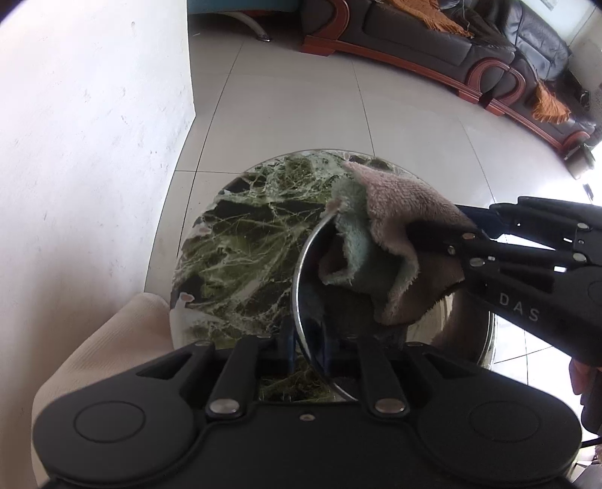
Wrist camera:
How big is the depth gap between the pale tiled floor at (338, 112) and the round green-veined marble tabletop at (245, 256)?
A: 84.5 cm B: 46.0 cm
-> A
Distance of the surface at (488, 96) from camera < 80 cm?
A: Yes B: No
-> B
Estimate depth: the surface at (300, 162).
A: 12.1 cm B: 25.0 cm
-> B
